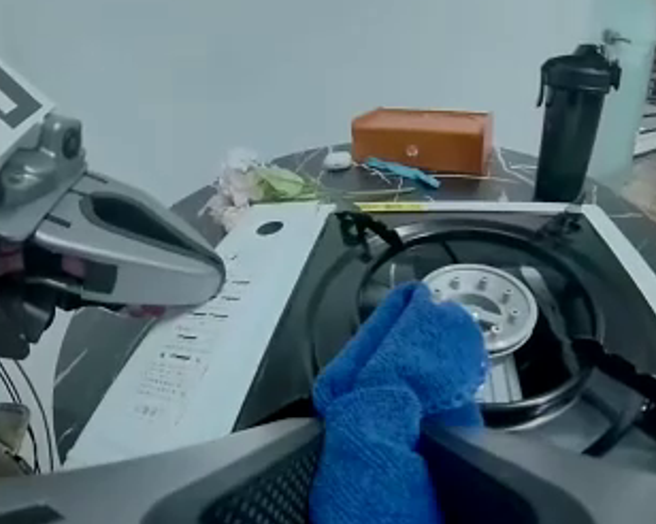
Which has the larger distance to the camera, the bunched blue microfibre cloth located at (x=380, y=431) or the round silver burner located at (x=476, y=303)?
the round silver burner

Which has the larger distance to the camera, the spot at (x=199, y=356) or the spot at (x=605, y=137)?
the spot at (x=605, y=137)

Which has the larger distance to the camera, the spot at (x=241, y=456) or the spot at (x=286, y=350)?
the spot at (x=286, y=350)

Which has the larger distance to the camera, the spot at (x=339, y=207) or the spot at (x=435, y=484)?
the spot at (x=339, y=207)

